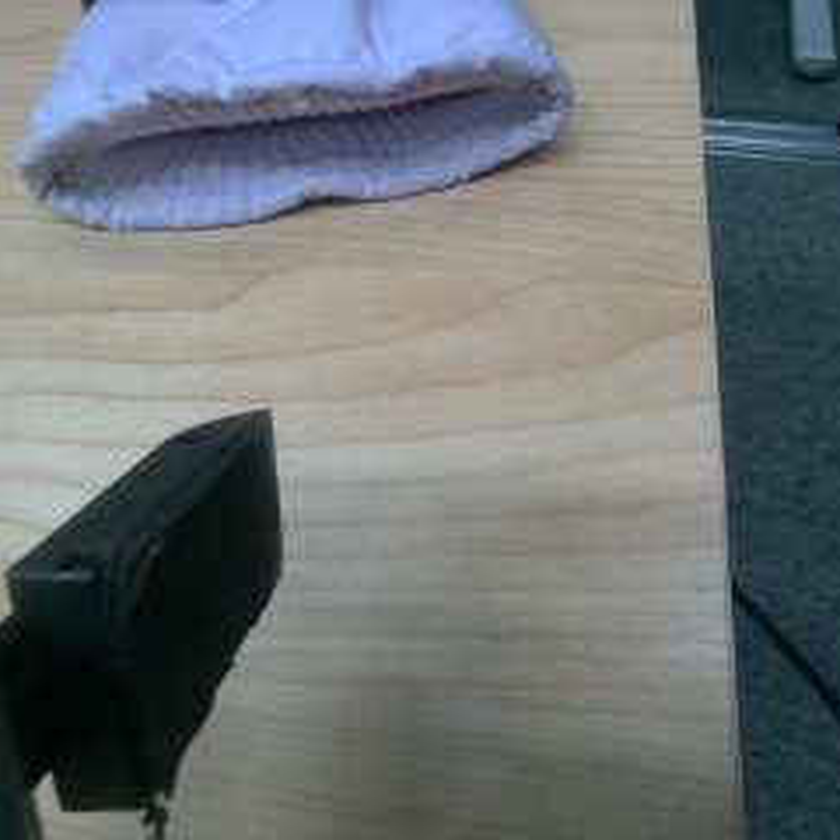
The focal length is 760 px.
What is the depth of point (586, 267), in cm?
16.2
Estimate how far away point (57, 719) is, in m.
0.06
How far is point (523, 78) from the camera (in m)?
0.16
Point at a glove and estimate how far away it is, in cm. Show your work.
Pixel: (229, 110)
Endpoints: (36, 113), (568, 113)
Span in the image = 568 - 36 = 532 px
Physical span ≈ 11.3 cm
Distance = focal length · physical span / span in the image = 760 · 11.3 / 532 = 16.1 cm
